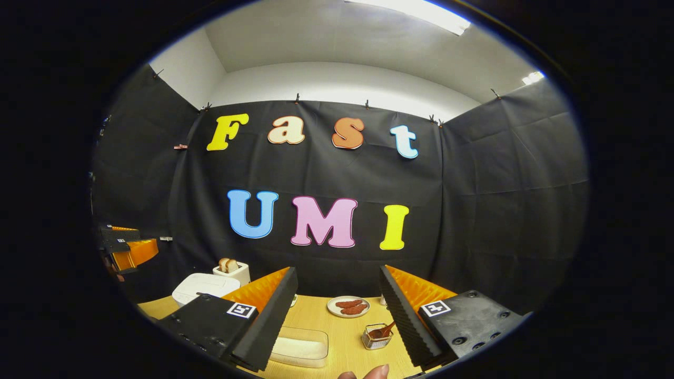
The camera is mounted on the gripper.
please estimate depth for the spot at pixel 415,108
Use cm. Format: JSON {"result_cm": 123.0}
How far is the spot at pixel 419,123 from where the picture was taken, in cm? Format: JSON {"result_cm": 114.4}
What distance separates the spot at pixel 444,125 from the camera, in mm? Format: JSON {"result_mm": 1143}
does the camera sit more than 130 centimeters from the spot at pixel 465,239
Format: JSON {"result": false}
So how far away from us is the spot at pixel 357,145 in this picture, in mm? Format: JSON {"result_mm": 1029}
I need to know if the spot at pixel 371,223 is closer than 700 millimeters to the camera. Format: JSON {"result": false}
